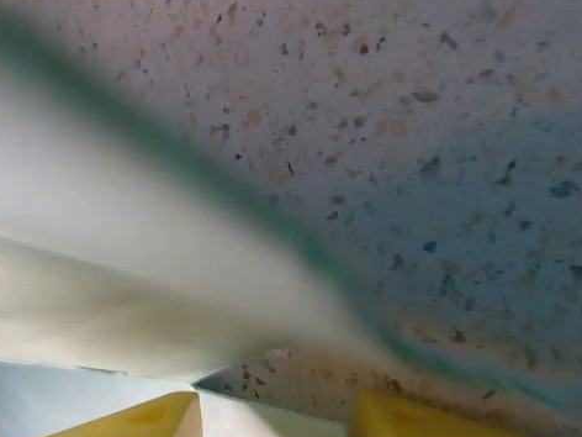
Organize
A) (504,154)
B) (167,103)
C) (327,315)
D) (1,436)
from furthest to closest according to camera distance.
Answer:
(1,436)
(167,103)
(327,315)
(504,154)

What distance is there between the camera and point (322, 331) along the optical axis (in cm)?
9.7

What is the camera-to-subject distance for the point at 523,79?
72 mm

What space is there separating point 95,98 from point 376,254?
9.3cm

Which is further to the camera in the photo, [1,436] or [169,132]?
[1,436]

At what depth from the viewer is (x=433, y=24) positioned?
0.079m

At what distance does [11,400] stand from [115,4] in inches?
5.98

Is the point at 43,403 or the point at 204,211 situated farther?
the point at 43,403

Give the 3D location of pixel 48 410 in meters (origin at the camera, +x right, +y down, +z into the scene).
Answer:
(-0.086, 0.068, 0.165)

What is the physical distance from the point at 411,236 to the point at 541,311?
23 millimetres

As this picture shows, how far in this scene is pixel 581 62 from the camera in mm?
68

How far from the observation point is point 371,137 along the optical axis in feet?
0.285

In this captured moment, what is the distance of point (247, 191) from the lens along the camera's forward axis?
105 millimetres

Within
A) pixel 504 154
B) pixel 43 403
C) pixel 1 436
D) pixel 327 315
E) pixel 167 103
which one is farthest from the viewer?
pixel 1 436

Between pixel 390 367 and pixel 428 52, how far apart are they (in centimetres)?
5.5

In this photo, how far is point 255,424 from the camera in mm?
110

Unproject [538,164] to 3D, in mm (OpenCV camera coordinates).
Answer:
(36, -8, 72)

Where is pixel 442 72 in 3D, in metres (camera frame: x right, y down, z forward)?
(0.024, -0.023, 0.079)

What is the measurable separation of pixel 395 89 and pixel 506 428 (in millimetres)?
59

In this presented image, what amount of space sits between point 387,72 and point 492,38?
0.017m

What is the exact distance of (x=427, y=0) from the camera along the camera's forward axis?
0.260 feet

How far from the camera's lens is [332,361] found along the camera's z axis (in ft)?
0.315

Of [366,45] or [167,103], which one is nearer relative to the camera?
[366,45]
